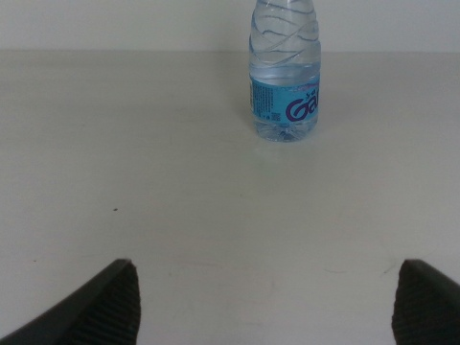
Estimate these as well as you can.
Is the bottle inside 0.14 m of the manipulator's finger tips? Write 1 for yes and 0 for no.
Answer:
0
